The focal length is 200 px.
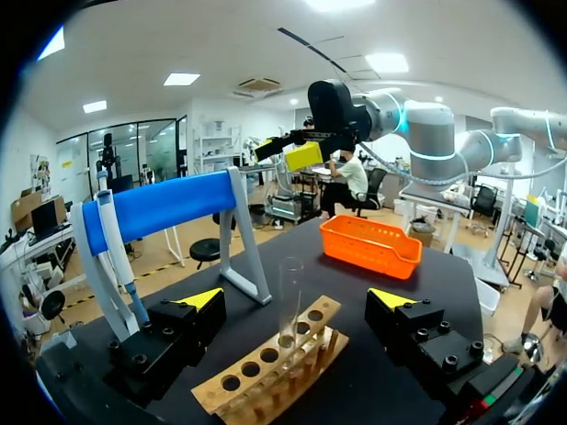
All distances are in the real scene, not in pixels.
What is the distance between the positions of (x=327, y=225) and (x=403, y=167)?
3.698 m

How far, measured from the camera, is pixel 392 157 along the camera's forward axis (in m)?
4.358

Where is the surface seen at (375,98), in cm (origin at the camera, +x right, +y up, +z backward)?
(16.2, 20.9, -28.1)

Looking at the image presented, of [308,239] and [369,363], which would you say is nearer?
[369,363]

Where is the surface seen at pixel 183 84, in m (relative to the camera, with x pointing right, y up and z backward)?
(-2.041, 2.575, -2.914)

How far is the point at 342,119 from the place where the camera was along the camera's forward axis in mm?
248

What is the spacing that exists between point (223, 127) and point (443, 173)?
5048 mm

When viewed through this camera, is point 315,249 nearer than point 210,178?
No

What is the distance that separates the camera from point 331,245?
539 mm

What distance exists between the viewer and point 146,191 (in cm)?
23.0

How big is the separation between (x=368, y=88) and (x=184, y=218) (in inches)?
173.84

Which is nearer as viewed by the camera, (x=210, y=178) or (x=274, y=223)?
(x=210, y=178)

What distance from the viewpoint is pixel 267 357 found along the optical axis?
251 mm

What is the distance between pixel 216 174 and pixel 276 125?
6.224 m

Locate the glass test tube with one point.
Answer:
(290, 297)

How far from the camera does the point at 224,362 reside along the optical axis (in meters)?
0.237

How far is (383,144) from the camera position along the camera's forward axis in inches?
174.68

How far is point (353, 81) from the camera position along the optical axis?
10.031ft
